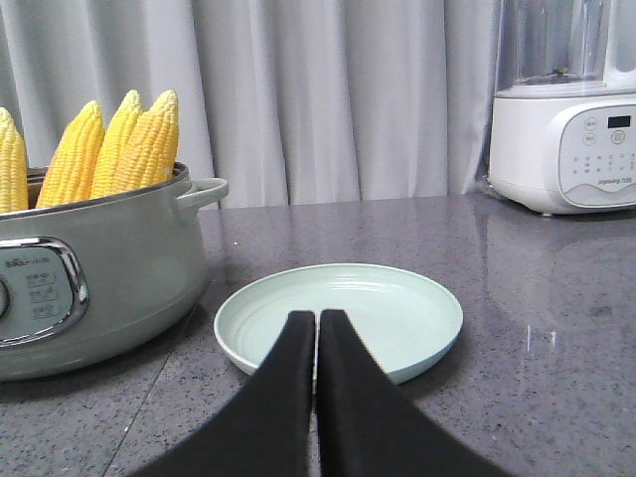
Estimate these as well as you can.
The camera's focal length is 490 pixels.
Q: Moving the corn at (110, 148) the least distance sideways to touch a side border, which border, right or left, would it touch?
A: Left.
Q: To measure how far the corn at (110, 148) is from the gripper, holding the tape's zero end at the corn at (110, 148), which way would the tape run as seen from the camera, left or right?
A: Right.
